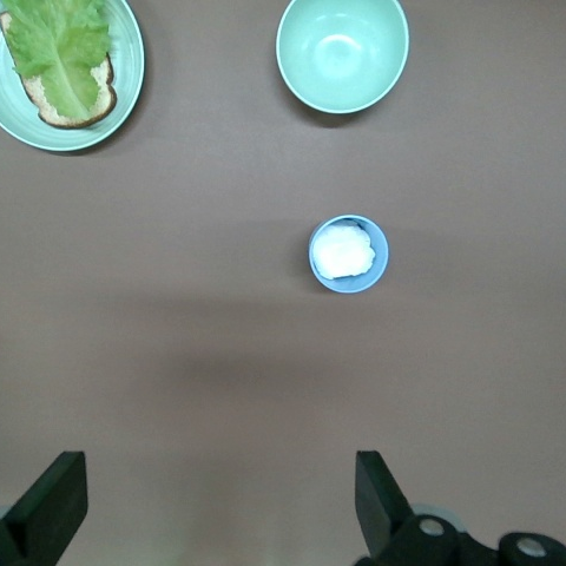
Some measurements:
Question: how far to the greyer cup at (348, 254) from gripper tips in each direction
Answer: right 4.9 in, up 2.7 in, forward 15.0 in

